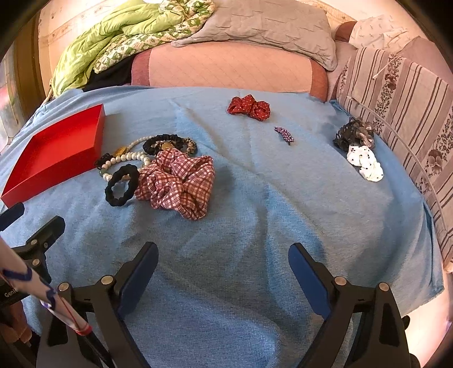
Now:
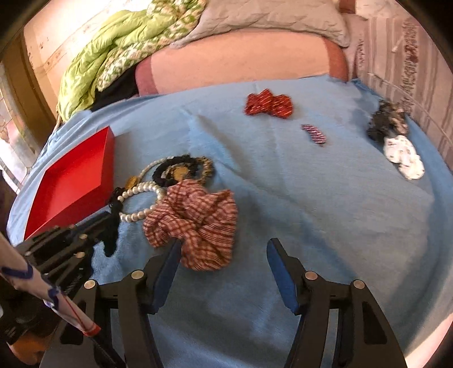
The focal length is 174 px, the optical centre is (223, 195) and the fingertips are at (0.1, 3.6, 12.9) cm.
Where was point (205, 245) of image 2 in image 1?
[186, 196]
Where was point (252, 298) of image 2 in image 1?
[224, 245]
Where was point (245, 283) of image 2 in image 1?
[217, 233]
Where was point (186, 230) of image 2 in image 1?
[172, 180]
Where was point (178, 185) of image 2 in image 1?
[167, 151]
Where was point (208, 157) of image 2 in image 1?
[192, 139]
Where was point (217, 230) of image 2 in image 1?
[197, 184]
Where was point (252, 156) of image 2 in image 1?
[230, 144]
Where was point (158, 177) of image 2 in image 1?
[148, 146]
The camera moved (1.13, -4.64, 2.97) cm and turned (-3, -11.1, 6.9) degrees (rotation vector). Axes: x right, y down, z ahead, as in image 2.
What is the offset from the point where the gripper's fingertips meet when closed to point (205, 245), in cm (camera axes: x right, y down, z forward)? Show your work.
Match in image 1: (186, 196)
Lens distortion: small
Corrected for the turn = (186, 196) rotated by (3, 11.1, -6.9) degrees = (220, 189)
Shift in y = 189 - 245 = -56 px
Pixels from centre = 189 - 195 = -6 px
Depth = (focal length * move down - pixels from centre * move ahead) / shift = (174 * (-4.64) - (-6) * 2.97) / (-56) = (-807.36 - (-17.82)) / (-56) = -789.54 / (-56) = 14.1 cm
Right of the camera ≈ -1.5 cm
Down from the camera ≈ 4.2 cm
From the fingertips = (right, down, depth) - fingertips = (-1.5, 4.2, 14.1) - (0.1, 3.6, 12.9) = (-1.6, 0.6, 1.2) cm
Between the fingers? maybe
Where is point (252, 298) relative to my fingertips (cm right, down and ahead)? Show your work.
Match in image 1: (224, 245)
Lens distortion: too large to triangulate
Depth by eye ≈ 12.0 cm
Right of the camera ≈ 2.4 cm
Down from the camera ≈ 8.2 cm
From the fingertips = (right, down, depth) - fingertips = (2.4, 8.2, 12.0) - (0.1, 3.6, 12.9) = (2.3, 4.6, -0.9) cm
Between the fingers? no
